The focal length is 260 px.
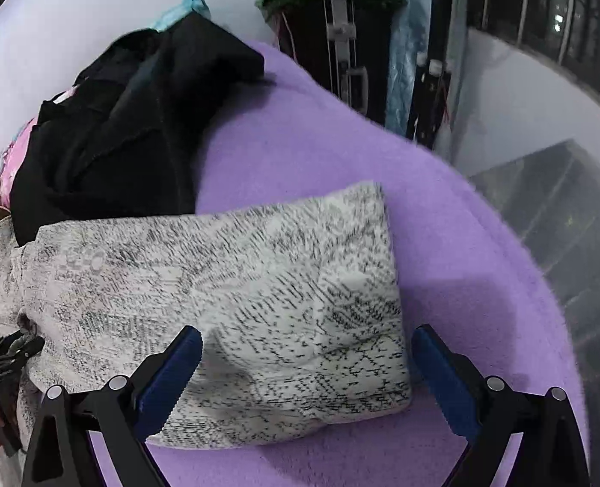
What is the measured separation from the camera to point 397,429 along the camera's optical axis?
0.336 ft

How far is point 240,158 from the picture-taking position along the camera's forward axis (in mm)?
242

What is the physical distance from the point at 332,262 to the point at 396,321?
0.135ft

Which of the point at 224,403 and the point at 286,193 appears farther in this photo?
the point at 286,193

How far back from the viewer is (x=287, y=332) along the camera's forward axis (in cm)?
11.5

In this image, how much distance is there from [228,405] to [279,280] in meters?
0.072

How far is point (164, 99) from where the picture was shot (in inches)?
8.50

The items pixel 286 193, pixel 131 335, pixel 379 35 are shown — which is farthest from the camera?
pixel 379 35

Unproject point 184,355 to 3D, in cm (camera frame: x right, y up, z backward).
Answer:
(-4.7, -4.4, -9.3)

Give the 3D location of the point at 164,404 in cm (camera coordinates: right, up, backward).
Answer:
(-4.7, -5.5, -7.0)

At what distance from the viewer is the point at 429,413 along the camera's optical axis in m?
0.102

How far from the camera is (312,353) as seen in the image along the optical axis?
0.356ft

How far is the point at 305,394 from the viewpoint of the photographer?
104 millimetres

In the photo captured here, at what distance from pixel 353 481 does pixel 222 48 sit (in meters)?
0.393

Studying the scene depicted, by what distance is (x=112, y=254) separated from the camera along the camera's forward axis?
17.5cm

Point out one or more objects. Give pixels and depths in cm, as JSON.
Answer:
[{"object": "dark suitcase", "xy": [337, 47], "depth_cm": 52.0}, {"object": "purple bed cover", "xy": [312, 133], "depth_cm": 24.4}]

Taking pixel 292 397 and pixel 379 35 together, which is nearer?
pixel 292 397

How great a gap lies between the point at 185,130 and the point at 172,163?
51 mm
